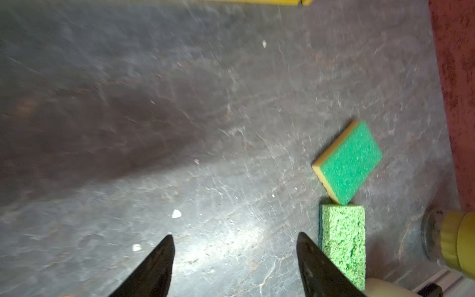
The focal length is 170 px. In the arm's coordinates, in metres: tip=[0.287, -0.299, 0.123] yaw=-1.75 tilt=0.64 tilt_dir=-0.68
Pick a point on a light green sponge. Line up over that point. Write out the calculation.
Light green sponge: pixel (342, 223)
Spot straight below the gripper: (204, 200)
Error right in the image ≈ 0.198 m
Error up in the image ≈ -0.041 m
Image right, in the arm's axes = (cos(yaw), sin(yaw)) = (cos(-1.75), sin(-1.75)) = (-0.178, -0.984)
Image up, in the arm's axes = (-sin(yaw), cos(yaw)) = (0.984, -0.178)
Move = error right × image right + error up × image up = 0.198 × (-0.178, -0.984) + (-0.041) × (0.984, -0.178) = (-0.076, -0.188) m
Goal = tip + move = (0.287, -0.299) + (-0.076, -0.188) = (0.211, -0.487) m
Length of the move = √((-0.076)² + (-0.188)²) = 0.203 m
Lined up already (within 0.02 m)? 0.203 ≥ 0.02, so no
